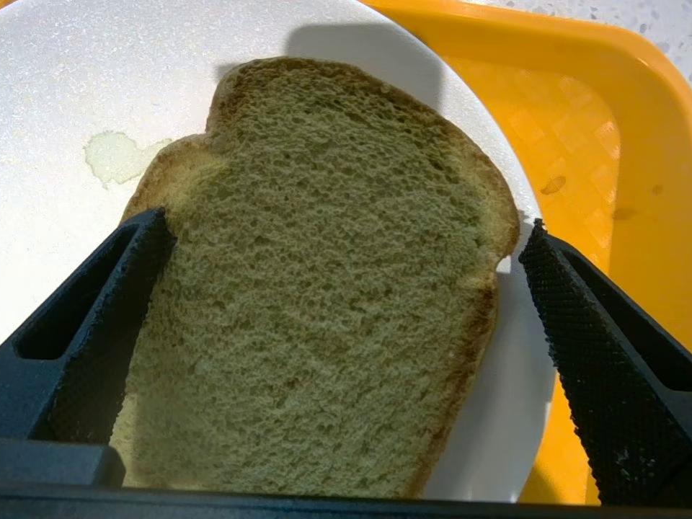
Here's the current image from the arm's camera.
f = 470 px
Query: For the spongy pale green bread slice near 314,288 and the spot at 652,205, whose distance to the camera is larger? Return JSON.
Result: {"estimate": "spot at 652,205"}
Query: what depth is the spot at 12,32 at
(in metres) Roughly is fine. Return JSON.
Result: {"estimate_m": 0.12}
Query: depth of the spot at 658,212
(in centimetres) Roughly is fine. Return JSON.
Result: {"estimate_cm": 14}
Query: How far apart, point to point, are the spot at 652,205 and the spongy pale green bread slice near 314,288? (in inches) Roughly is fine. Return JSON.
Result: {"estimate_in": 4}
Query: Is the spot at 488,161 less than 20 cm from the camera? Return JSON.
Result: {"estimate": true}
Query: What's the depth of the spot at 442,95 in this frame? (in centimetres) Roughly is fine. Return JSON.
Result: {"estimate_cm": 13}
